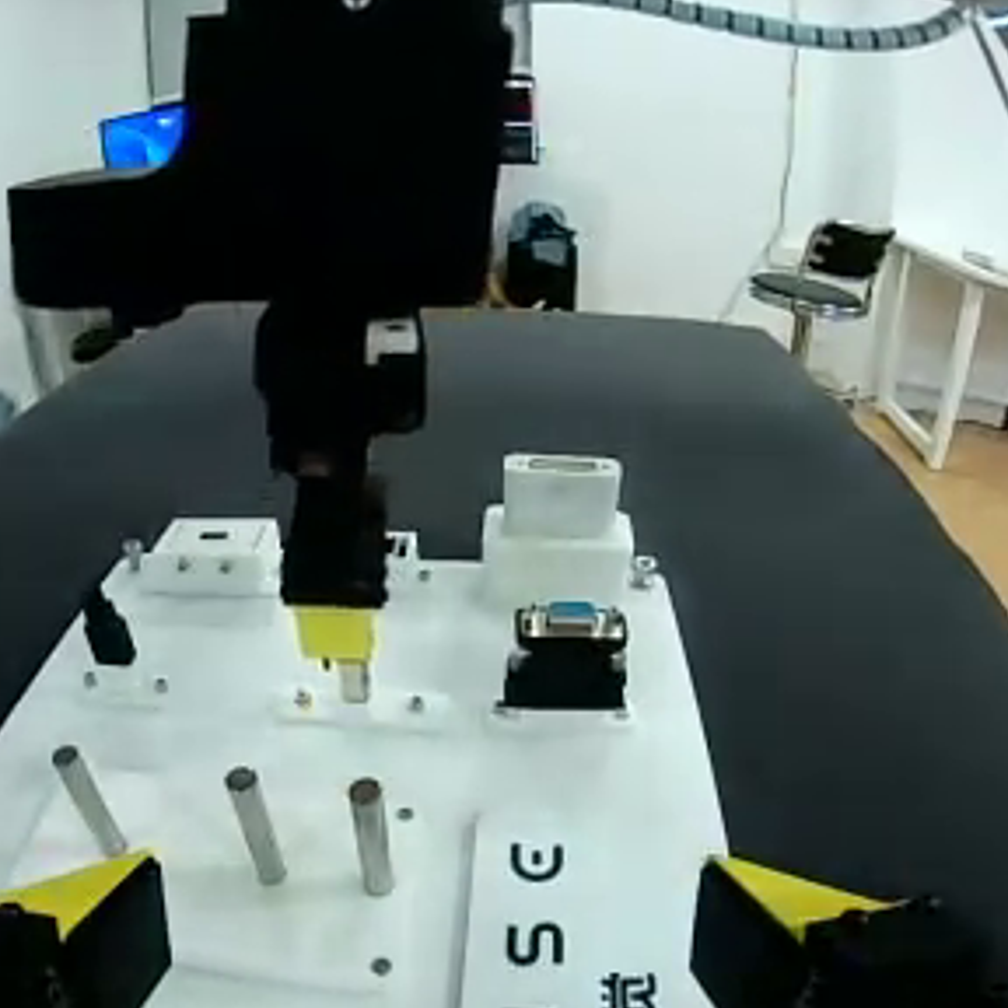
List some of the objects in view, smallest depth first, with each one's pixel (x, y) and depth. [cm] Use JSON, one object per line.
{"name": "metal peg", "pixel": [369, 803], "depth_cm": 16.8}
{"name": "metal peg", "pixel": [243, 785], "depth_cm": 17.6}
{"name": "metal peg", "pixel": [68, 761], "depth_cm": 17.6}
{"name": "white connector block", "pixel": [565, 498], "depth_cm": 27.7}
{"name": "white connector block", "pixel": [215, 558], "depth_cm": 30.2}

